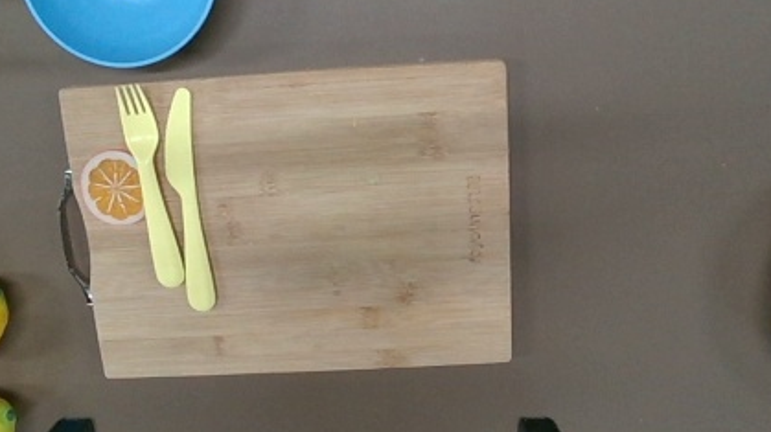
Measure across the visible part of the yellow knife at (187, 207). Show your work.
Actual size ≈ 16.8 cm
Edge pixels: (173, 97), (200, 310)
Size in the image = √((200 - 173)² + (310 - 97)²) = 215 px
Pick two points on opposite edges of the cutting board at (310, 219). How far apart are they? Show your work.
Actual size ≈ 32.5 cm
Edge pixels: (86, 230), (508, 211)
Size in the image = √((508 - 86)² + (230 - 211)²) = 422 px
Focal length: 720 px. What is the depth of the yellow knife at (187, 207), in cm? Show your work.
Distance = focal length × actual size / size in the image = 720 × 16.8 / 215 = 56.3 cm
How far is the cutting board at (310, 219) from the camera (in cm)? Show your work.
Distance = focal length × actual size / size in the image = 720 × 32.5 / 422 = 55.5 cm
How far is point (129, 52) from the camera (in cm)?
50.1
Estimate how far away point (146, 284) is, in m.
0.56
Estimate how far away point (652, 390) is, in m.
0.58
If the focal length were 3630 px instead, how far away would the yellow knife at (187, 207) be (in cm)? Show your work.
Distance = focal length × actual size / size in the image = 3630 × 16.8 / 215 = 283.6 cm
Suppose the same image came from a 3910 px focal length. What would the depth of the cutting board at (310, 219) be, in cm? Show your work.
Distance = focal length × actual size / size in the image = 3910 × 32.5 / 422 = 301.1 cm
